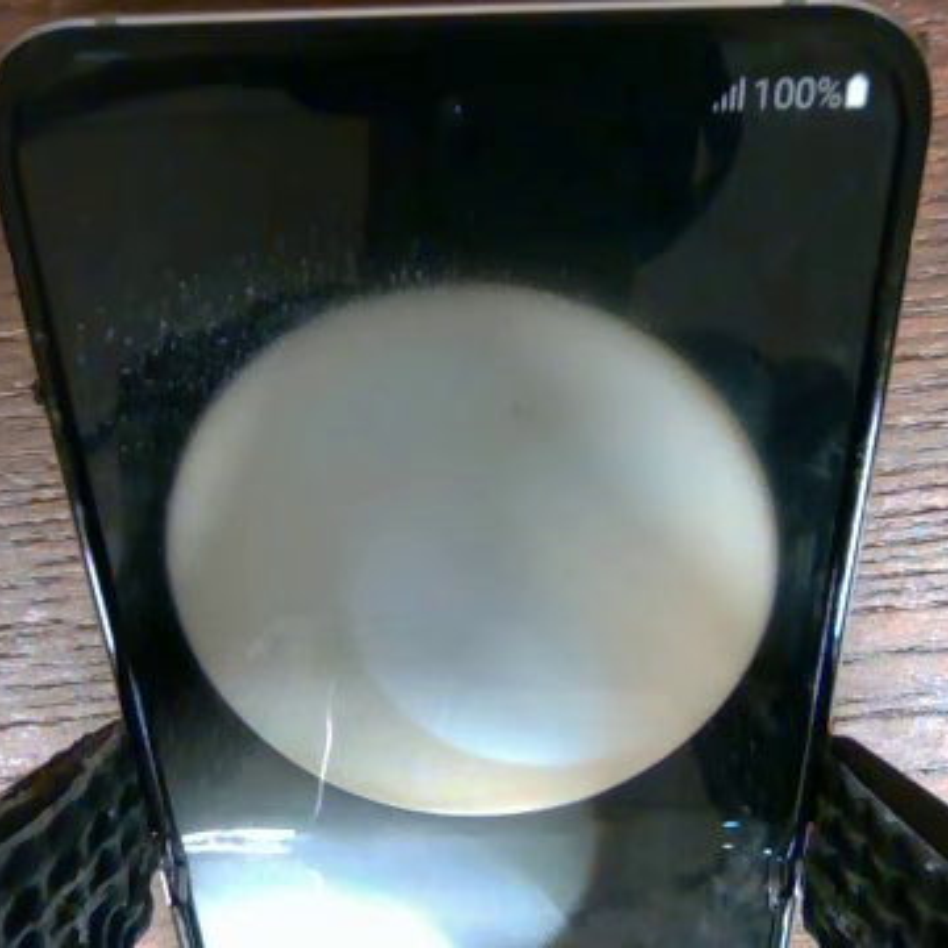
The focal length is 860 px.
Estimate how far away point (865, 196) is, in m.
0.069
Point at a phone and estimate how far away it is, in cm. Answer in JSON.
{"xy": [456, 254], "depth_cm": 6.9}
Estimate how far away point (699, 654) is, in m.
0.080
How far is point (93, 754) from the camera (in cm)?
8.3
